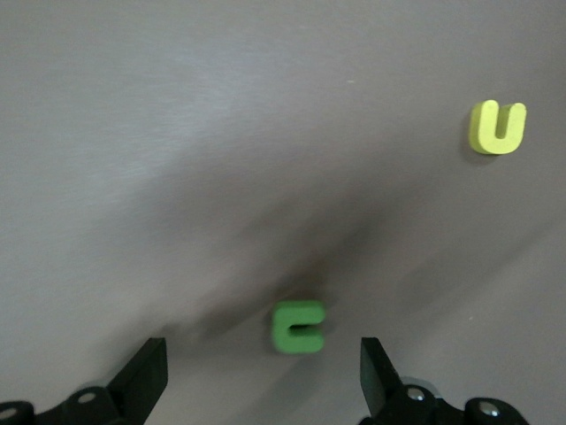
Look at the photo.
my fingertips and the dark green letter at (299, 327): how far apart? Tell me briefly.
0.8 in from the fingertips.

